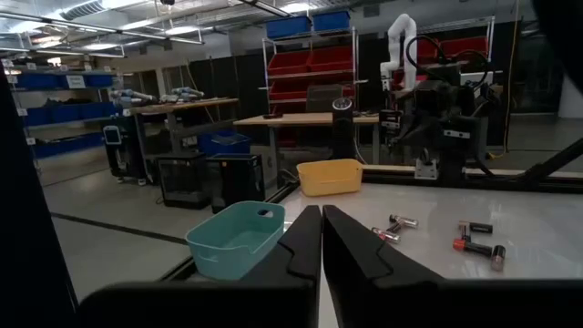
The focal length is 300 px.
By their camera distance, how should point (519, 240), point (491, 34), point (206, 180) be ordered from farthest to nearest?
point (491, 34), point (206, 180), point (519, 240)

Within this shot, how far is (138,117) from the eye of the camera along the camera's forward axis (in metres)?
3.744

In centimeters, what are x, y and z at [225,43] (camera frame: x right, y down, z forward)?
(-117.3, -212.6, 505.7)

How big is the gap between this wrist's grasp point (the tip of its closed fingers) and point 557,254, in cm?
48.2

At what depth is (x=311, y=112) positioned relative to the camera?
378.8 cm

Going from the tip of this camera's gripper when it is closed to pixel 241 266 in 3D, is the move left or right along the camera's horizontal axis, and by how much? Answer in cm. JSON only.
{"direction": "left", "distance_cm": 7.9}

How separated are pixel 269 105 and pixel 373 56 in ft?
4.977

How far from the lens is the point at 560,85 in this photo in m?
4.479

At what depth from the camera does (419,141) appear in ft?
1.797

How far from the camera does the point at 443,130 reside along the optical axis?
1.751 ft

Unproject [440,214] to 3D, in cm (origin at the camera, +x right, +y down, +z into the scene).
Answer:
(27.8, 9.1, 55.6)

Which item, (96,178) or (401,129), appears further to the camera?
(96,178)

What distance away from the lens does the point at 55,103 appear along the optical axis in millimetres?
4177

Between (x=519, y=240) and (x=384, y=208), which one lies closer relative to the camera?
(x=519, y=240)

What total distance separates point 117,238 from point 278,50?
10.597ft

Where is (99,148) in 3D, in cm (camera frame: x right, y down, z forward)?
(-303.0, -27.8, 457.0)

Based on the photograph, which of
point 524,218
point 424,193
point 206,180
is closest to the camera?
point 524,218

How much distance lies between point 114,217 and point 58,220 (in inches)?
22.74

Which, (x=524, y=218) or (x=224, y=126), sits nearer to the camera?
(x=524, y=218)

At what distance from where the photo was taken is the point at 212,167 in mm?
2903

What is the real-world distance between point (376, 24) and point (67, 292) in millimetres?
4846

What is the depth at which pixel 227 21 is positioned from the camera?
15.884ft

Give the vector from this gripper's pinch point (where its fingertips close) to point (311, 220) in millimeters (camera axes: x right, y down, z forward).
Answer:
(-5, -3, -20)

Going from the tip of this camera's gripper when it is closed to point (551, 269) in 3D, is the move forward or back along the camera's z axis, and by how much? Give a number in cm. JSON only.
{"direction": "forward", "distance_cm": 27.2}

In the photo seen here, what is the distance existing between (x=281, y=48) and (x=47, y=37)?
3.791 meters

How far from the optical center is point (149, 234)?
2.411 m

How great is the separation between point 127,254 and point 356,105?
2.961 meters
